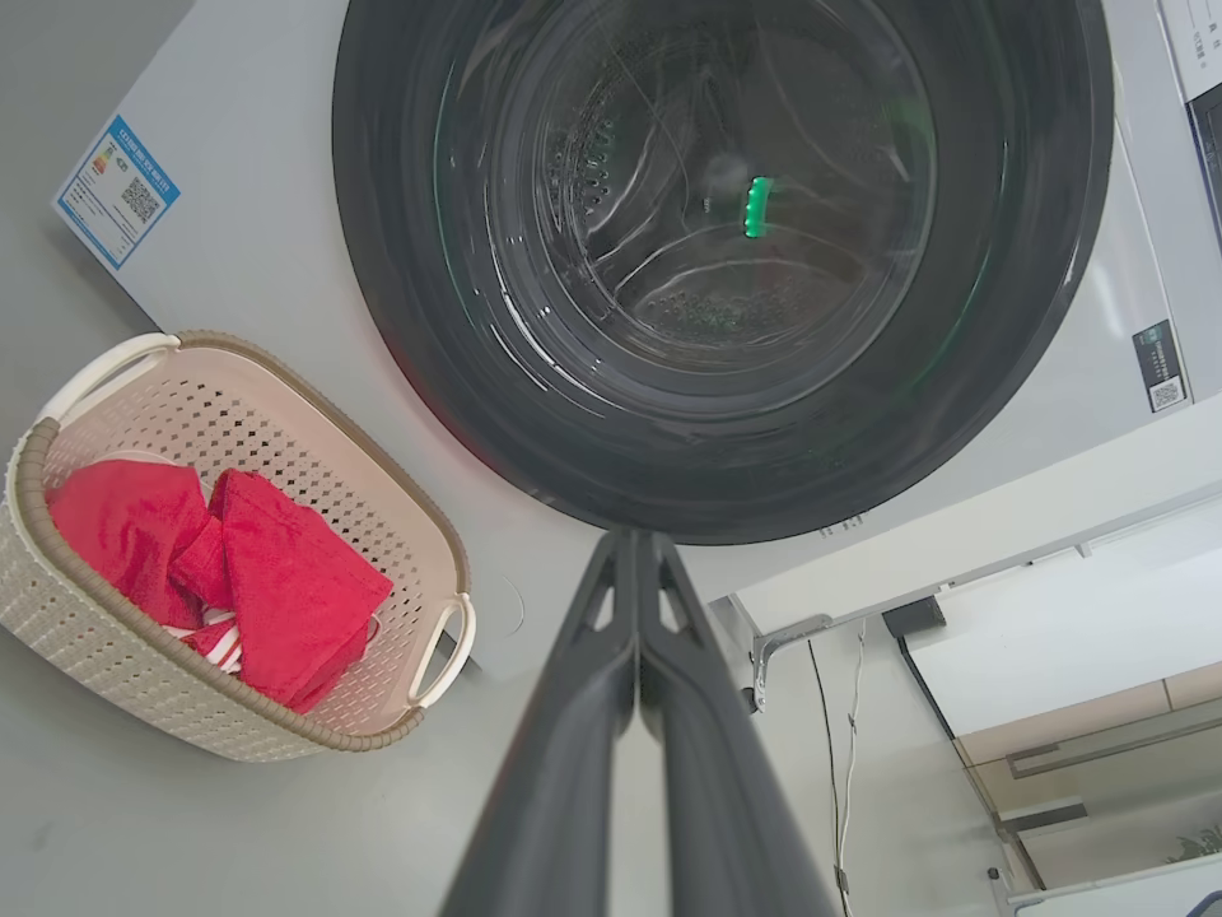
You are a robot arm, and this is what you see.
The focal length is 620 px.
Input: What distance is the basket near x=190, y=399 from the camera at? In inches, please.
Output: 16.8 inches or so.
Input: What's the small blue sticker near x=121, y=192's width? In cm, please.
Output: 7.0 centimetres
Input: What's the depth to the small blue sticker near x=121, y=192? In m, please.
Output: 0.454 metres, roughly.
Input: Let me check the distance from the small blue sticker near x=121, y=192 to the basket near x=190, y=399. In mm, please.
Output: About 183 millimetres, straight-line.
